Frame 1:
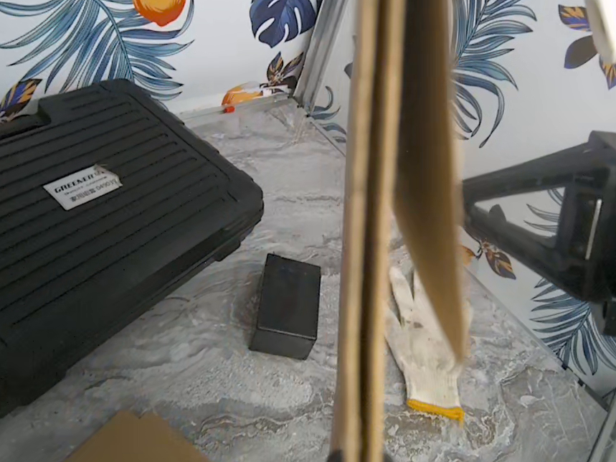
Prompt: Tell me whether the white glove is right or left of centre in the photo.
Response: right

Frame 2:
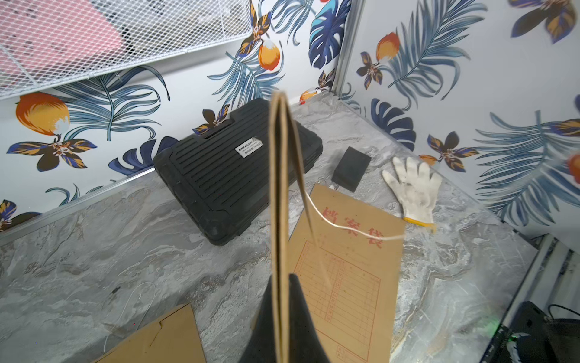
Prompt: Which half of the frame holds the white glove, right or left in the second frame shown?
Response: right

